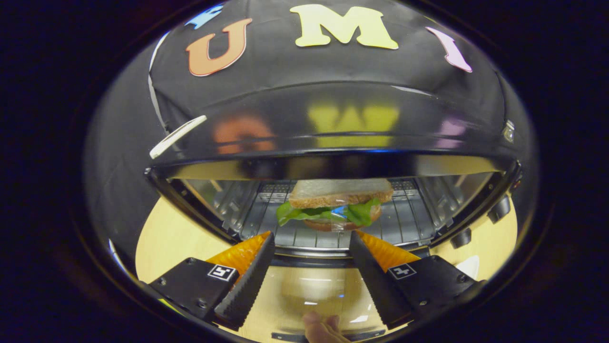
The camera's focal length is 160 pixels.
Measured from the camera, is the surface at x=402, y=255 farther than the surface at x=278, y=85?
nope
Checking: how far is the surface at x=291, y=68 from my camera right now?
35.2 cm
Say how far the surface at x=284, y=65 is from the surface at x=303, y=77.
7.8 cm
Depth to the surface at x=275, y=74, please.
36.2 cm
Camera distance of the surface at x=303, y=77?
37.1 cm
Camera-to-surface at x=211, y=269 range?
6.2 cm
